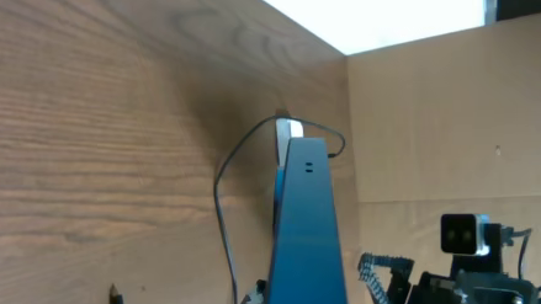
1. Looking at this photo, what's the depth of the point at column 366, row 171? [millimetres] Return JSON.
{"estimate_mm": 1077}
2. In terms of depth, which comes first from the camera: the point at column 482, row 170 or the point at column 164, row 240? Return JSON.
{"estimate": "point at column 164, row 240"}
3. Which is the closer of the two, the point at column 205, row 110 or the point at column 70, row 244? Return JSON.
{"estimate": "point at column 70, row 244"}
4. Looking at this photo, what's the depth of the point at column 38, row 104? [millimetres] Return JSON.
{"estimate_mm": 349}
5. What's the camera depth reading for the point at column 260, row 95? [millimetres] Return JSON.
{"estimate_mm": 679}
